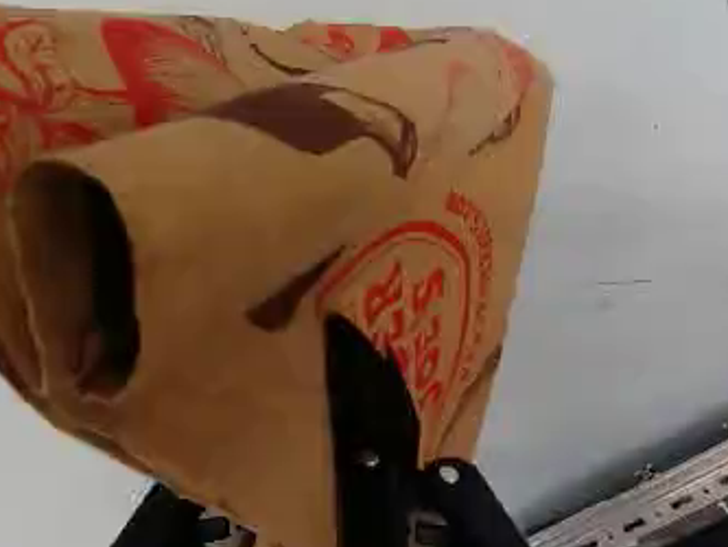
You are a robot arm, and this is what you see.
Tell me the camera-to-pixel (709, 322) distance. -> About 55.6 cm
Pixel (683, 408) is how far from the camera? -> About 59.3 cm
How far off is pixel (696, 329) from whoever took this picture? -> About 55.8 cm
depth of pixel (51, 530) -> About 66.5 cm
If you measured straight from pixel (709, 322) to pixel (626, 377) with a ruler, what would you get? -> About 9.7 cm
